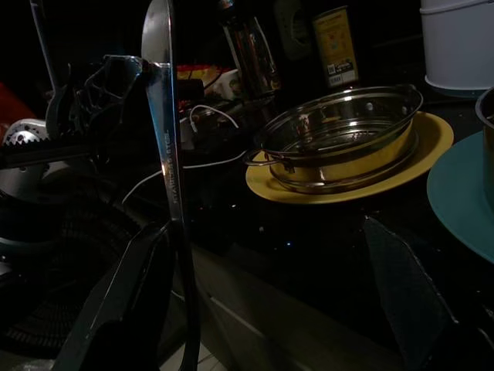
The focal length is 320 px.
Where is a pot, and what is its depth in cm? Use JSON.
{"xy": [349, 123], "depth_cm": 36.7}
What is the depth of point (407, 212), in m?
0.252
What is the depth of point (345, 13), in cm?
59.1
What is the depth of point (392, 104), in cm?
33.1
